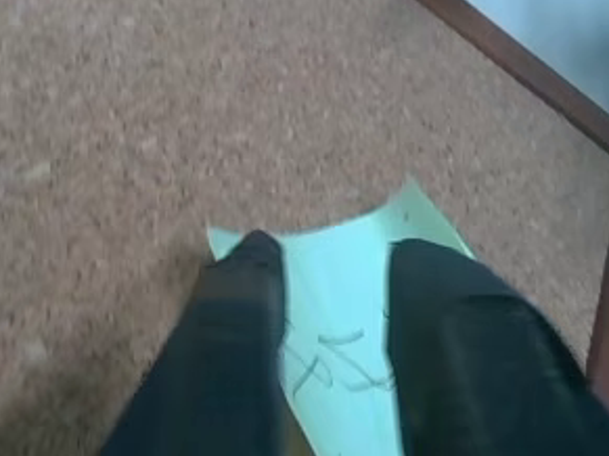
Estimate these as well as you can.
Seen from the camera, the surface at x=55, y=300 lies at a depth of 13.5 cm.
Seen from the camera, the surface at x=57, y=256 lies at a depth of 14.0 cm.
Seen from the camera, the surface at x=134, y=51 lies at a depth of 18.0 cm.
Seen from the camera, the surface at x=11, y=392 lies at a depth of 12.2 cm.
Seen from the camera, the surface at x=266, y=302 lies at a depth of 8.1 cm.
